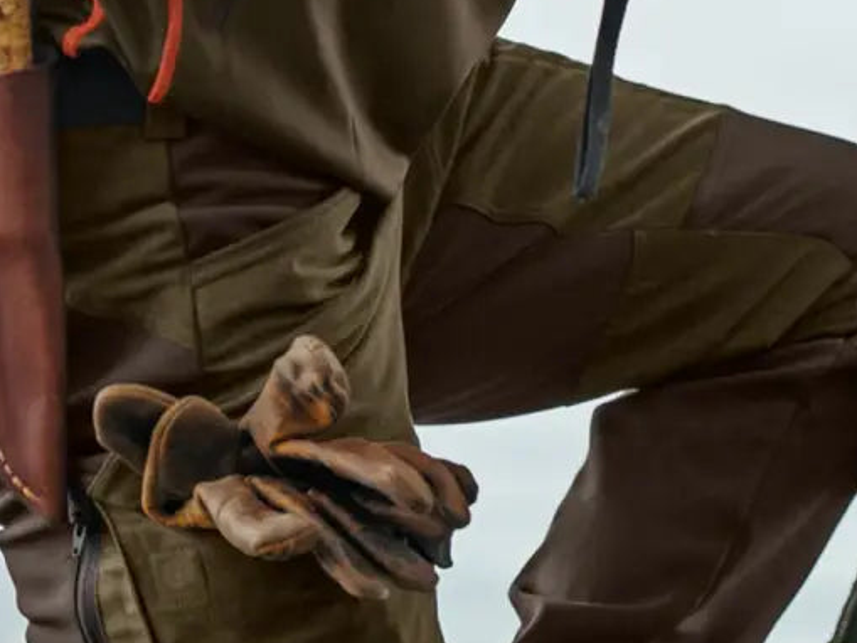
Before I do anything, I need to know how wide the leather work glove at column 293, row 477 is.
Answer:
0.11 metres
How far back from the lens is the leather work glove at column 293, row 477?
Answer:
1.82 metres
So how far away from us is the leather knife sheath in this picture?
Answer:
1.83 metres
